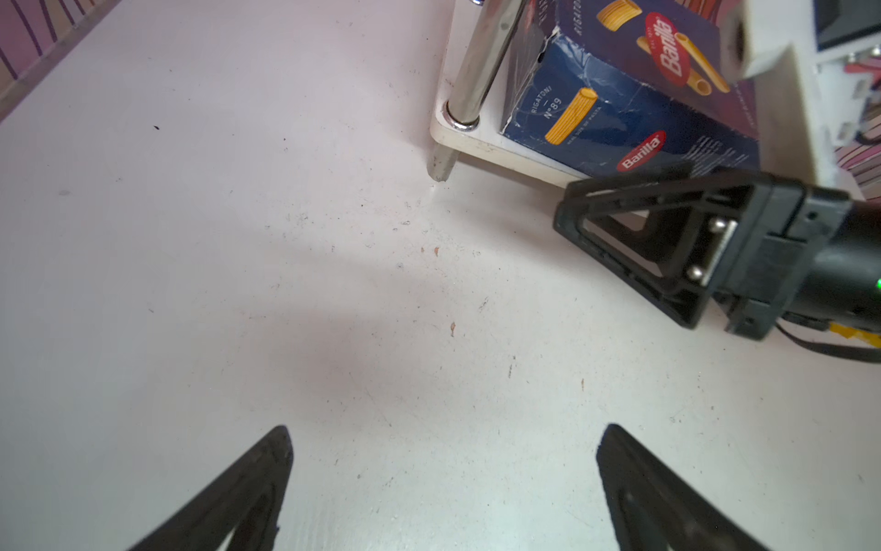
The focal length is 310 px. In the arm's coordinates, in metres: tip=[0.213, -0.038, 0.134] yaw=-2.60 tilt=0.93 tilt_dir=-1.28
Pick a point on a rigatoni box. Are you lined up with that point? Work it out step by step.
Rigatoni box: pixel (620, 109)
Spot straight below the gripper: (381, 434)
Offset right in the picture ≈ 0.127 m
Offset up in the picture ≈ 0.184 m
Picture right, in the arm's axes = (cos(yaw), sin(yaw)) = (cos(-2.60), sin(-2.60)) = (-0.857, -0.516)
Picture up, in the arm's axes = (-sin(yaw), cos(yaw)) = (0.516, -0.857)
Move = offset right · picture right + offset up · picture up = 0.127 · (-0.857, -0.516) + 0.184 · (0.516, -0.857) = (-0.014, -0.223) m
New position = tip + move = (0.213, -0.038) + (-0.014, -0.223) = (0.199, -0.261) m
Distance to move = √((-0.014)² + (-0.223)²) = 0.223 m
Lined up (within 0.02 m)? 0.223 ≥ 0.02, so no
